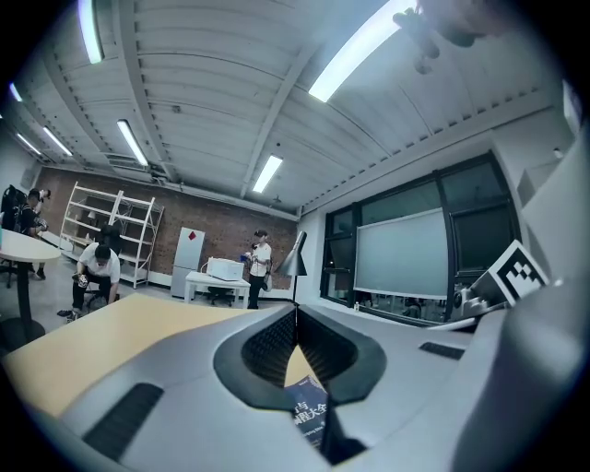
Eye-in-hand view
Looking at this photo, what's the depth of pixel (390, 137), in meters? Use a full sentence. Pixel (390, 137) sits 1.42 meters from the camera.
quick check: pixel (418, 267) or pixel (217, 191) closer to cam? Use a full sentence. Looking at pixel (418, 267) and pixel (217, 191), the camera sits closer to pixel (418, 267).
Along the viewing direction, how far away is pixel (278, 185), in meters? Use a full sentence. The picture puts pixel (278, 185) at a depth of 3.13 meters.
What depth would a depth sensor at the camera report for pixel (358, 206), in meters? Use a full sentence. Looking through the camera, pixel (358, 206) is about 2.78 meters away.
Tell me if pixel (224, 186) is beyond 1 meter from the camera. yes
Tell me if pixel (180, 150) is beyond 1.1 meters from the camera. yes
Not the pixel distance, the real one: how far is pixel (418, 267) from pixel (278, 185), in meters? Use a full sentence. A straight line from pixel (418, 267) to pixel (278, 185) would be 3.09 meters long.
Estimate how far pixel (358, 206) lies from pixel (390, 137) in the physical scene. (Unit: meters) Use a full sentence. The distance separating pixel (390, 137) and pixel (358, 206) is roughly 1.53 meters.
